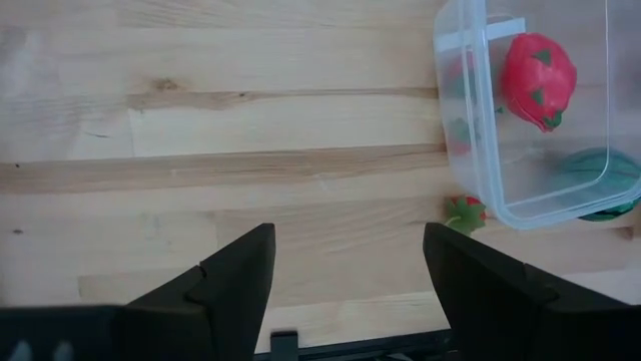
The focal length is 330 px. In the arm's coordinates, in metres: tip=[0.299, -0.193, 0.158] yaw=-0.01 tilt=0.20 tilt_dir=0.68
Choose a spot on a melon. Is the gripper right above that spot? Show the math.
Melon: at (600, 181)
Going straight down, the gripper lands at: (305, 163)
Offset right in the picture ≈ 0.229 m
Offset up in the picture ≈ -0.012 m
Picture right, in the arm's axes = (cos(yaw), sin(yaw)) = (cos(-0.01), sin(-0.01)) = (1.000, -0.010)
Picture up, in the arm's axes = (-sin(yaw), cos(yaw)) = (0.010, 1.000)
Move = offset right × picture right + offset up × picture up = 0.229 × (1.000, -0.010) + (-0.012) × (0.010, 1.000) = (0.229, -0.014) m
New position = tip + move = (0.299, -0.193) + (0.229, -0.014) = (0.528, -0.207) m
Length of the move = √(0.229² + (-0.014)²) = 0.229 m
Lined up (within 0.02 m)? 0.229 ≥ 0.02, so no
